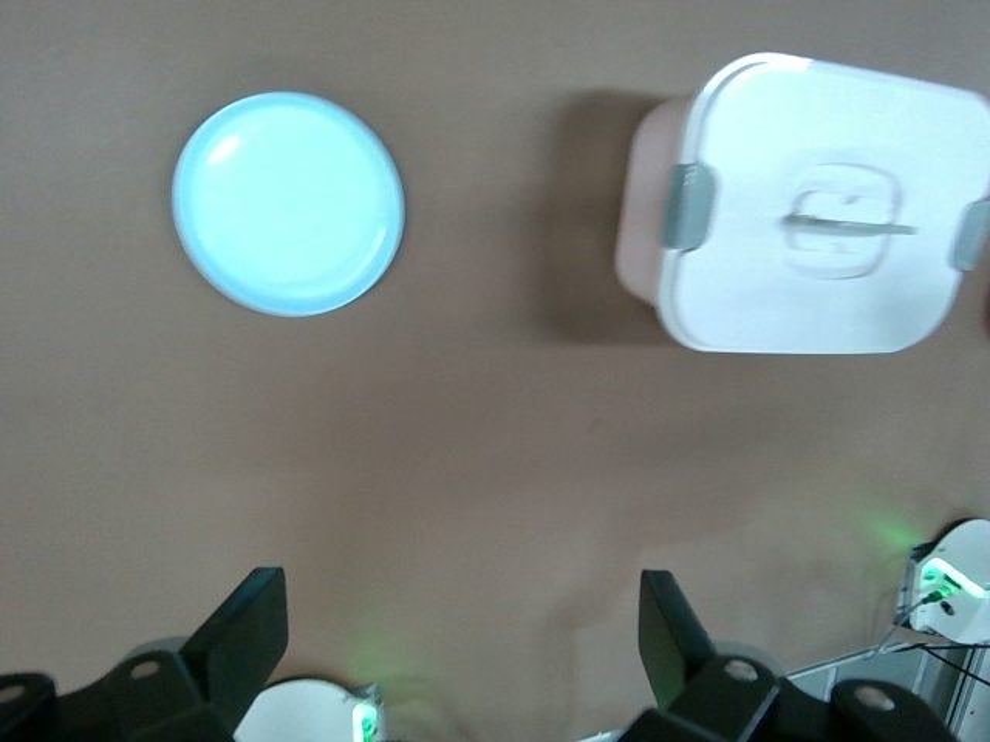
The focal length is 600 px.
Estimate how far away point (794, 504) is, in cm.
83.7
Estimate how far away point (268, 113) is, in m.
0.50
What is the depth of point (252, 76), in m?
0.49
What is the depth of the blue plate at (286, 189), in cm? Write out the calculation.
True span ≈ 18.9 cm
Opposite edges: (174, 204), (402, 204)
Span in pixels = 402 − 174 = 228 px
Distance = focal length × true span / span in pixels = 600 × 18.9 / 228 = 49.7 cm
